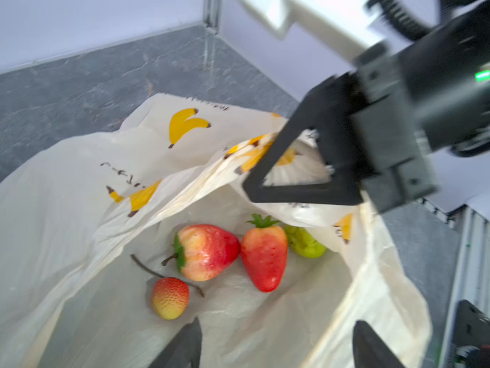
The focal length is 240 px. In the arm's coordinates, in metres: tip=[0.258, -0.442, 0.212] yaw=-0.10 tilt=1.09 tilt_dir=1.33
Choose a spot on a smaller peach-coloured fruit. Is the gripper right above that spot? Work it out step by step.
Smaller peach-coloured fruit: pixel (171, 289)
Going straight down, the gripper lands at: (217, 365)
Gap right in the image ≈ -0.057 m
Gap up in the image ≈ 0.060 m
Image right, in the arm's axes = (cos(yaw), sin(yaw)) = (cos(-0.10), sin(-0.10)) = (0.995, -0.100)
Image up, in the arm's axes = (-sin(yaw), cos(yaw)) = (0.100, 0.995)
Move = gap right × image right + gap up × image up = -0.057 × (0.995, -0.100) + 0.060 × (0.100, 0.995) = (-0.051, 0.065) m
New position = tip + move = (0.258, -0.442) + (-0.051, 0.065) = (0.207, -0.377) m
Distance to move = √((-0.051)² + 0.065²) = 0.083 m
Lined up (within 0.02 m)? 0.083 ≥ 0.02, so no
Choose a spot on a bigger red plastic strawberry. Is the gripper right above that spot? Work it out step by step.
Bigger red plastic strawberry: pixel (263, 243)
Going straight down, the gripper lands at: (217, 365)
Gap right in the image ≈ 0.035 m
Gap up in the image ≈ 0.111 m
Image right, in the arm's axes = (cos(yaw), sin(yaw)) = (cos(-0.10), sin(-0.10)) = (0.995, -0.100)
Image up, in the arm's axes = (-sin(yaw), cos(yaw)) = (0.100, 0.995)
Move = gap right × image right + gap up × image up = 0.035 × (0.995, -0.100) + 0.111 × (0.100, 0.995) = (0.046, 0.107) m
New position = tip + move = (0.258, -0.442) + (0.046, 0.107) = (0.304, -0.335) m
Distance to move = √(0.046² + 0.107²) = 0.116 m
Lined up (within 0.02 m)? 0.116 ≥ 0.02, so no
